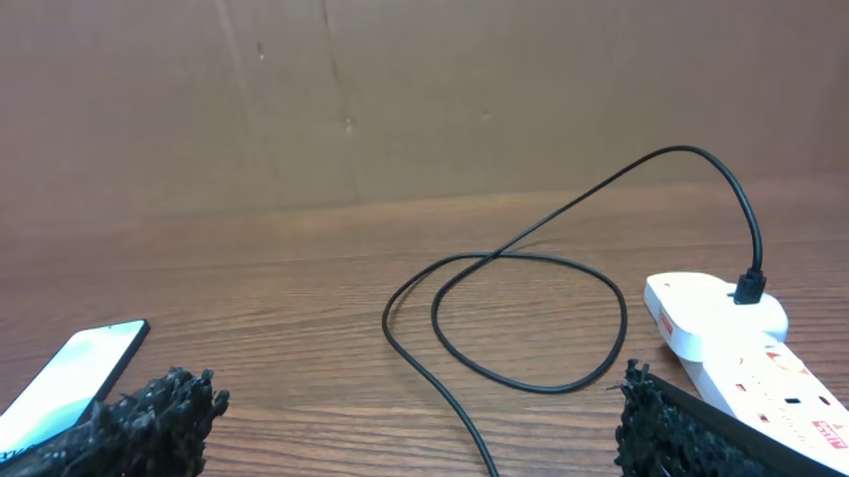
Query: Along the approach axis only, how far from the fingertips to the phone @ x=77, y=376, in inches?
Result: 8 inches.
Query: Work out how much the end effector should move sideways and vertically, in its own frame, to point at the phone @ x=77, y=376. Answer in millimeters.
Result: Left 302 millimeters and down 196 millimeters.
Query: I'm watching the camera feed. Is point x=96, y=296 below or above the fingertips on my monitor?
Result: Above.
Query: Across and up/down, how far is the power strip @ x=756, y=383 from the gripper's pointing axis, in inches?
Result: Right 8 inches and down 5 inches.
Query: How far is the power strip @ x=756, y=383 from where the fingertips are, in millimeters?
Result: 275 millimeters.
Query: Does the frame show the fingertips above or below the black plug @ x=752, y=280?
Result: Below.
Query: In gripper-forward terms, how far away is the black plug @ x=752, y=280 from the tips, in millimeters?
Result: 168 millimeters.
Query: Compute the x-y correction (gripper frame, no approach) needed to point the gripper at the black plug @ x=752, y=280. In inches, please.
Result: Right 8 inches and down 3 inches.
